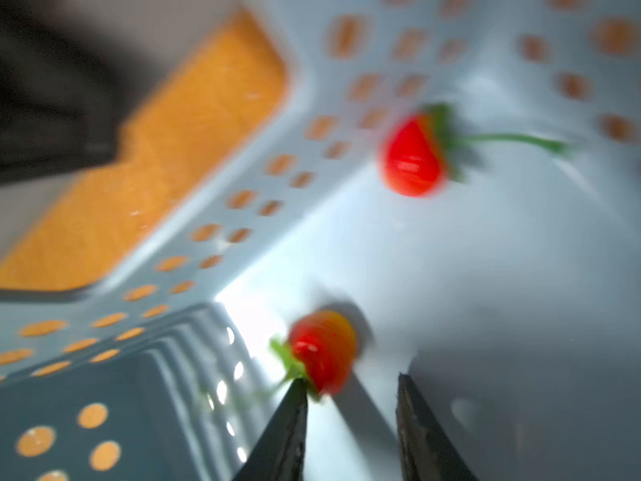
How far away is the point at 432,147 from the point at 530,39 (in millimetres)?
37

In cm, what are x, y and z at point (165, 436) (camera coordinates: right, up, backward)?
(-6.6, -7.8, -12.1)

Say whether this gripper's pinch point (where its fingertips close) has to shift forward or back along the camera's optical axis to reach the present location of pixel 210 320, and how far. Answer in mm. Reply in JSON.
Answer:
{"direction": "forward", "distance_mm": 24}

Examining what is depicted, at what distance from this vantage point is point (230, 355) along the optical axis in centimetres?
11.5

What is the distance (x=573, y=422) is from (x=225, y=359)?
0.400ft

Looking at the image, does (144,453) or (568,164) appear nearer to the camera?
(568,164)

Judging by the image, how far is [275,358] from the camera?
4.28 inches

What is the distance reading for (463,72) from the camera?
8.8 centimetres

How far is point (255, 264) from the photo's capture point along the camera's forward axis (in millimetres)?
114

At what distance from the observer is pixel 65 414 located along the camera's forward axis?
10.4 centimetres

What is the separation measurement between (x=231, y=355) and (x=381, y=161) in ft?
0.310

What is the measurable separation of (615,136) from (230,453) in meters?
0.166

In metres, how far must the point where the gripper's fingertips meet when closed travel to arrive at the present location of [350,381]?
0.005

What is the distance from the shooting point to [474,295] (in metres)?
0.088

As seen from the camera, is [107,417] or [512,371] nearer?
[512,371]

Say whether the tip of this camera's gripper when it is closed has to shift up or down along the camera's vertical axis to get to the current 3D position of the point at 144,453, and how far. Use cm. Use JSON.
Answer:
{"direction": "down", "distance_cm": 3.2}

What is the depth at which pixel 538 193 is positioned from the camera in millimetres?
84

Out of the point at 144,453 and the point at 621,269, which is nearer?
the point at 621,269

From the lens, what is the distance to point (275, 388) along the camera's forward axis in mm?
107

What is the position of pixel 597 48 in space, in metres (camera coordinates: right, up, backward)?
(0.068, 0.044, -0.061)

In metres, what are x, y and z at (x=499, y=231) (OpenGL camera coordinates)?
(0.061, 0.003, -0.087)

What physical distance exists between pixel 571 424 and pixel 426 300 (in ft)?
0.172

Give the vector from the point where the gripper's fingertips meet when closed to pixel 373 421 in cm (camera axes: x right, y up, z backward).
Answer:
(1.1, -1.0, 0.1)

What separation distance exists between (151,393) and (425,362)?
0.382ft

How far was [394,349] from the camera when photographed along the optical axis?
0.310 ft
